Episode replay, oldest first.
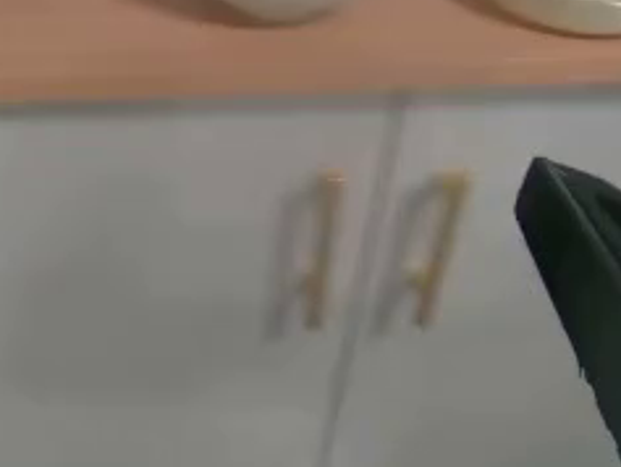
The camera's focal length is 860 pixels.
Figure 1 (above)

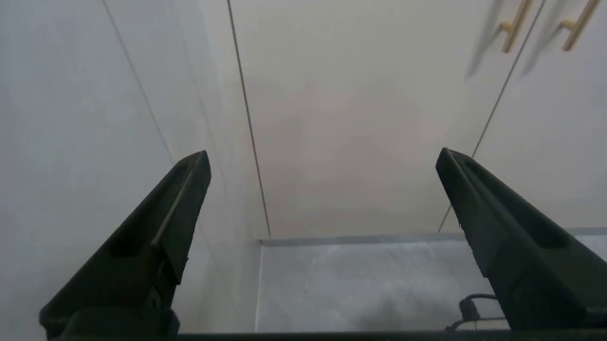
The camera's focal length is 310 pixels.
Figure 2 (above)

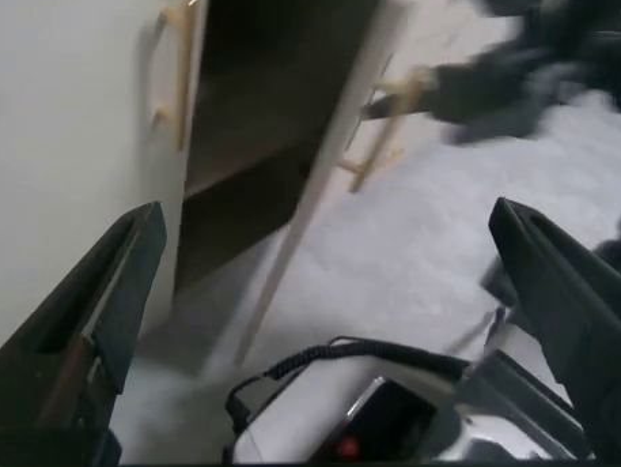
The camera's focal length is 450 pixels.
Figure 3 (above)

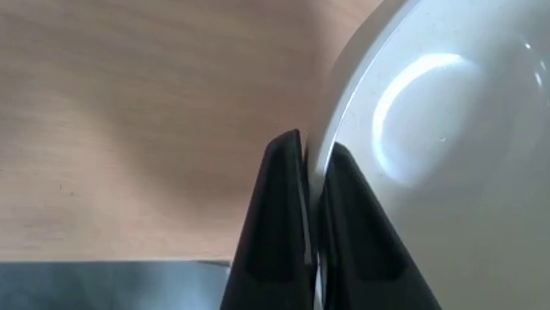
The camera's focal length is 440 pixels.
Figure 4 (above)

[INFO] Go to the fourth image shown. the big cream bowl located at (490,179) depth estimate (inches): 7.0
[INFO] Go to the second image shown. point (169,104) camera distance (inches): 11.0
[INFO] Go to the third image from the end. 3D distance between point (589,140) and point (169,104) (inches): 24.5
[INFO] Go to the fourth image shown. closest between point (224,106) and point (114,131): point (114,131)
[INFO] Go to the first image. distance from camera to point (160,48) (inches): 18.2
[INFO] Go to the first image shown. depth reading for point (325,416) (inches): 27.1
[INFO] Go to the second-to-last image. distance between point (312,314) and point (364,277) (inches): 6.8
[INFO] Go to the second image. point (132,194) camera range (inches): 8.4
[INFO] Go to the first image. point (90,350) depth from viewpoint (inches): 23.4
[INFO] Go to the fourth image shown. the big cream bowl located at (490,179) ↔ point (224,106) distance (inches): 4.4
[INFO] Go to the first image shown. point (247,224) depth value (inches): 21.1
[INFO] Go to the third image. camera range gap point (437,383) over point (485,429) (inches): 10.1
